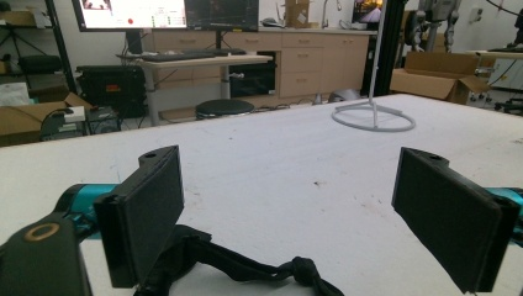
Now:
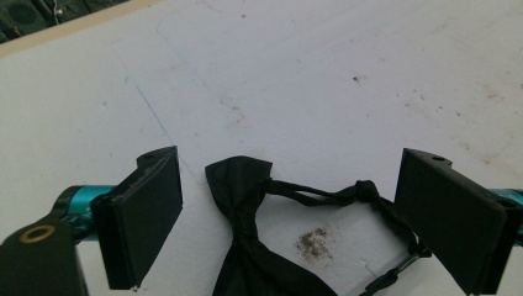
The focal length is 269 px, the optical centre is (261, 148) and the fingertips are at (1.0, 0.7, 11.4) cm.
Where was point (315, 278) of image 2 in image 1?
out of view
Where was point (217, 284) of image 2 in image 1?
out of view
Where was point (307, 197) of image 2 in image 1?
[237, 269]
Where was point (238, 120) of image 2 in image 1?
[195, 202]
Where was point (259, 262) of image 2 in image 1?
out of view
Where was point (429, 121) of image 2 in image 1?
[385, 220]
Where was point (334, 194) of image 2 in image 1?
[267, 266]
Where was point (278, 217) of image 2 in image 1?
[200, 291]
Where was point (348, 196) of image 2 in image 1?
[281, 269]
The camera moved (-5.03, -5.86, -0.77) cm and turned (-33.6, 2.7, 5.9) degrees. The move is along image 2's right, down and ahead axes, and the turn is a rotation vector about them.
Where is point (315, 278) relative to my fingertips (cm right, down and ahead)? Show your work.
Match in image 1: out of view, so can't triangulate
Depth ≈ 14.4 cm
Right of the camera = (x − centre x) × depth ÷ focal length = (315 − 261) × 14.4 ÷ 269 = 2.9 cm
Down from the camera = (y − centre y) × depth ÷ focal length = (278 − 148) × 14.4 ÷ 269 = 7.0 cm
Offset = (right, down, depth) − fingertips = (2.9, 7.0, 14.4) − (1.0, 0.7, 11.4) = (1.9, 6.3, 3.0) cm
Between the fingers? no
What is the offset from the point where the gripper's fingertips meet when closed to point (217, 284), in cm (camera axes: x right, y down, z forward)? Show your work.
Match in image 1: out of view, so can't triangulate
Depth ≈ 14.9 cm
Right of the camera = (x − centre x) × depth ÷ focal length = (217 − 261) × 14.9 ÷ 269 = -2.4 cm
Down from the camera = (y − centre y) × depth ÷ focal length = (284 − 148) × 14.9 ÷ 269 = 7.5 cm
Offset = (right, down, depth) − fingertips = (-2.4, 7.5, 14.9) − (1.0, 0.7, 11.4) = (-3.4, 6.8, 3.5) cm
Between the fingers? no
